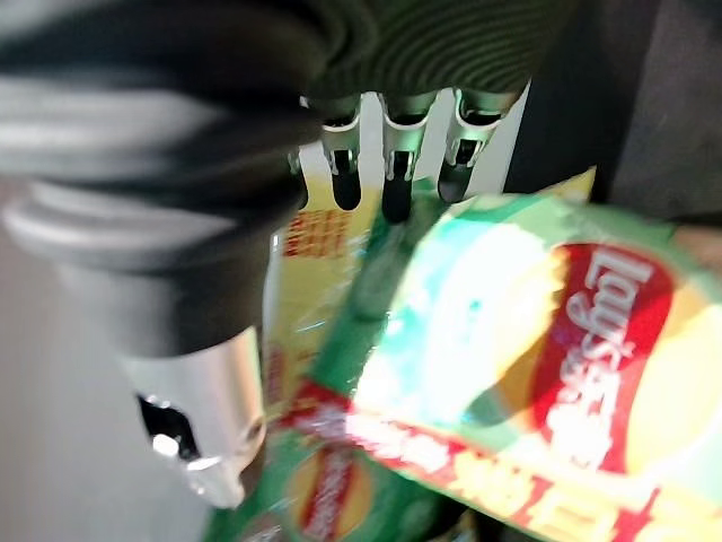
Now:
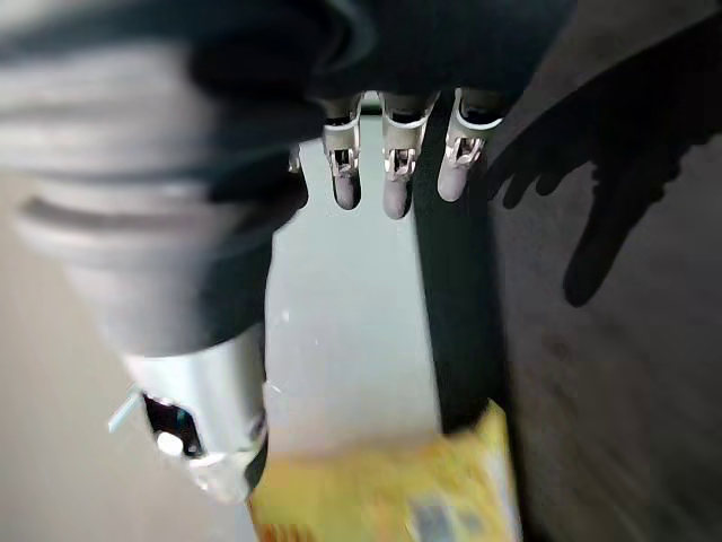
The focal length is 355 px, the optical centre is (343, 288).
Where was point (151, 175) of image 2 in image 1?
on the gripper
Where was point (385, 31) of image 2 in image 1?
on the gripper
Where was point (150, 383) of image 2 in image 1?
on the gripper
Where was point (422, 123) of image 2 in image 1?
on the gripper
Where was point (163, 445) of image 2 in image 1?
on the gripper
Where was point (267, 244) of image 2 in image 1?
on the gripper
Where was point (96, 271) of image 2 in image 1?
on the gripper
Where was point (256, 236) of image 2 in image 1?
on the gripper
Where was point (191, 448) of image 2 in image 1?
on the gripper
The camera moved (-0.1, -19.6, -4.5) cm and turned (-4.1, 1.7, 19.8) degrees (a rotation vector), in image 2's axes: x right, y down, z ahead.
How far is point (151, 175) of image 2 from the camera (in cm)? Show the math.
Match in image 1: it moves with the camera, so can't triangulate
Depth ≈ 4.9 cm
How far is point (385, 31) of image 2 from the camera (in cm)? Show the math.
Match in image 1: it moves with the camera, so can't triangulate
Depth ≈ 5.9 cm
